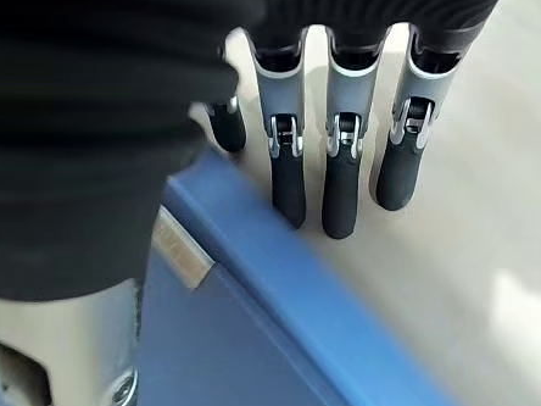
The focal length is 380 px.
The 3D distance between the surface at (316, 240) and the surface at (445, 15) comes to 0.10 m.
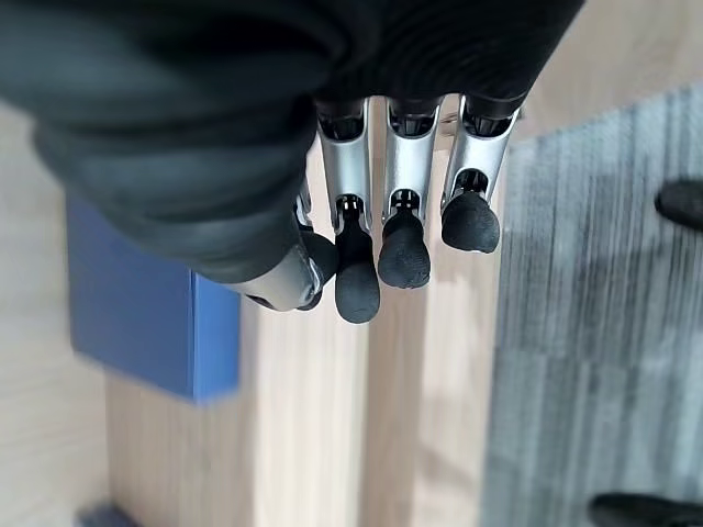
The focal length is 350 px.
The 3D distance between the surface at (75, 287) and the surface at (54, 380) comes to 0.10 m.
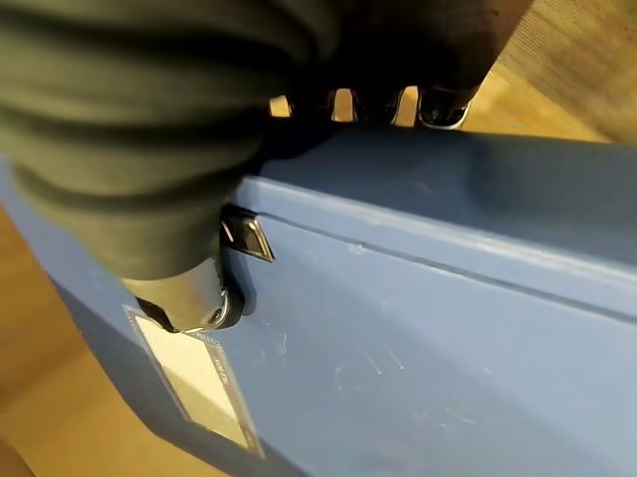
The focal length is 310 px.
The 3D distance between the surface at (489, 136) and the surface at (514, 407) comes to 0.07 m.
